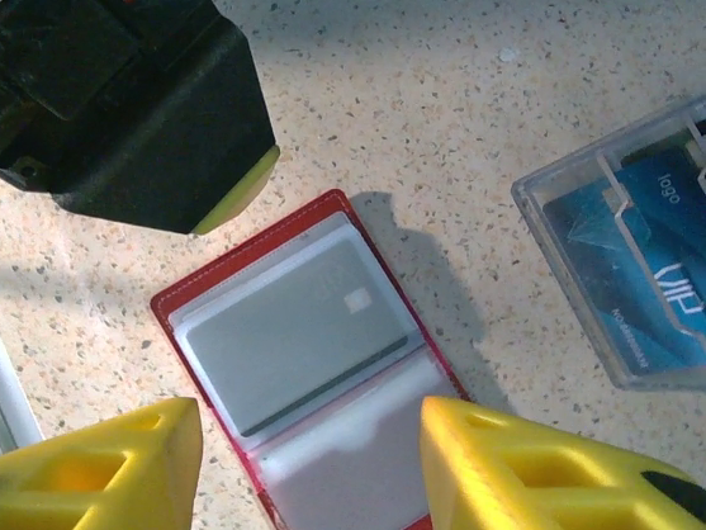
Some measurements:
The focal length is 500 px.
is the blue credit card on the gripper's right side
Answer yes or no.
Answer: Yes
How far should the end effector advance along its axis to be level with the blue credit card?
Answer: 11.2 centimetres
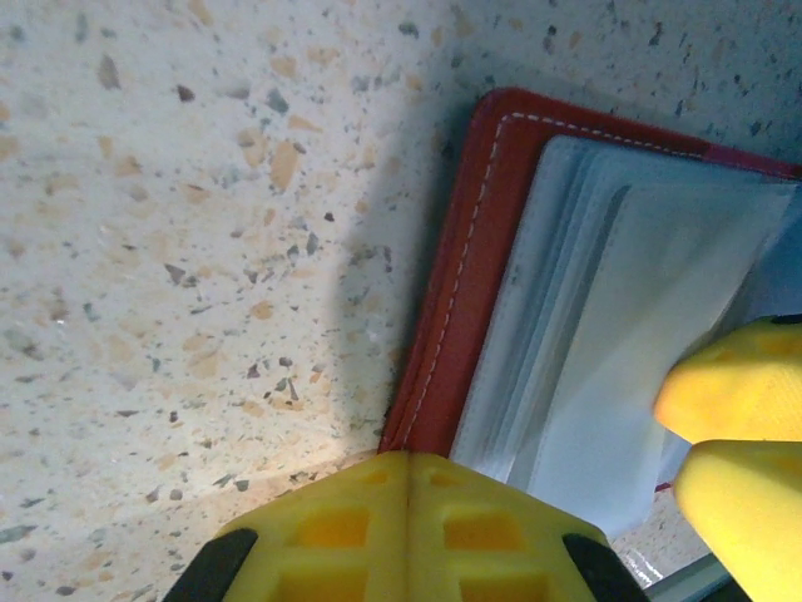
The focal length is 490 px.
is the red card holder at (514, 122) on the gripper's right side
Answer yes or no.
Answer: Yes
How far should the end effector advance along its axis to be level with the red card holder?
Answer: 0.5 centimetres
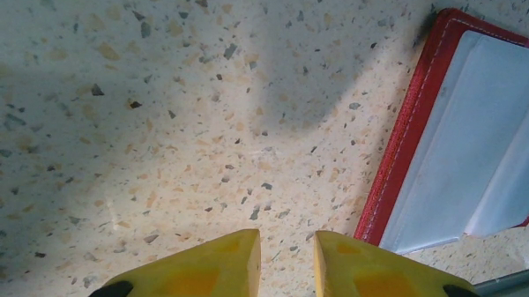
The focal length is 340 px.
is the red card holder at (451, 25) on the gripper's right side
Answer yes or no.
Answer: Yes
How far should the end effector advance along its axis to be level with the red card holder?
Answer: 4.5 centimetres
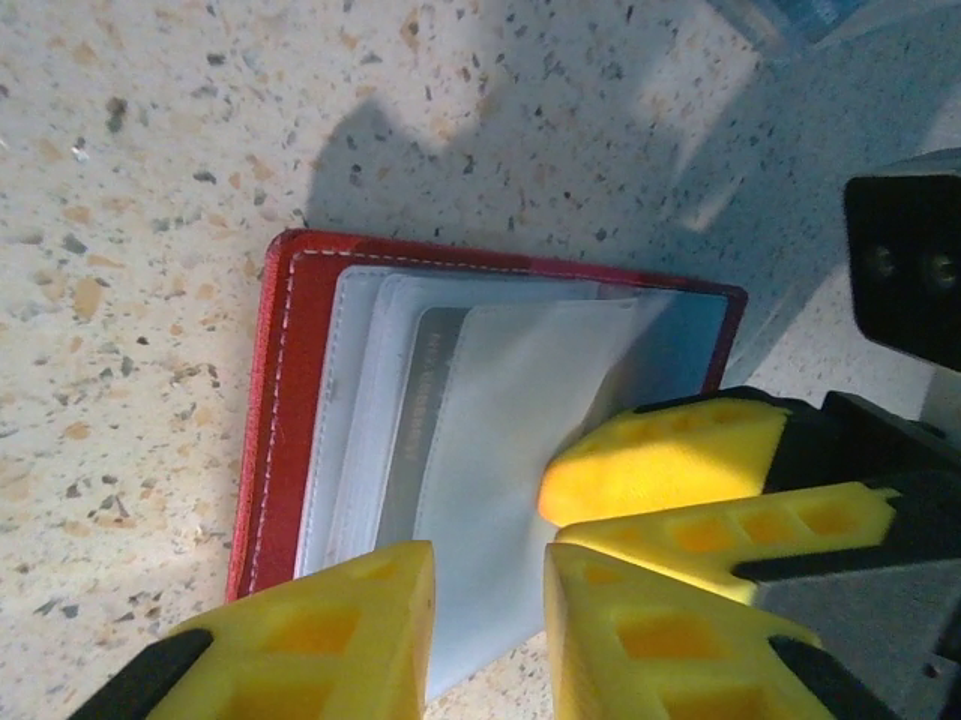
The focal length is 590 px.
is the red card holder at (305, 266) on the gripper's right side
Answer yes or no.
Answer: No
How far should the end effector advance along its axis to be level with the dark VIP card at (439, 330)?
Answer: 3.1 centimetres
